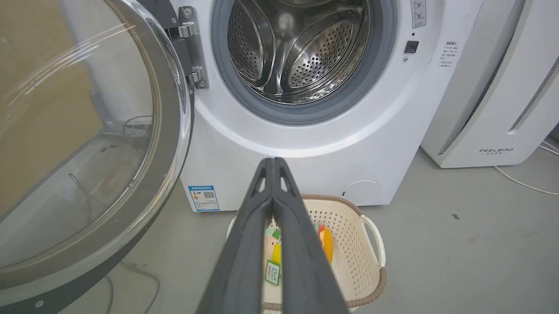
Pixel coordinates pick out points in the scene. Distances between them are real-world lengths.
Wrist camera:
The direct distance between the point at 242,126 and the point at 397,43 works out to 35.4 cm.
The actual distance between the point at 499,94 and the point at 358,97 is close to 52.5 cm.
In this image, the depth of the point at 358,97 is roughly 46.0 cm.
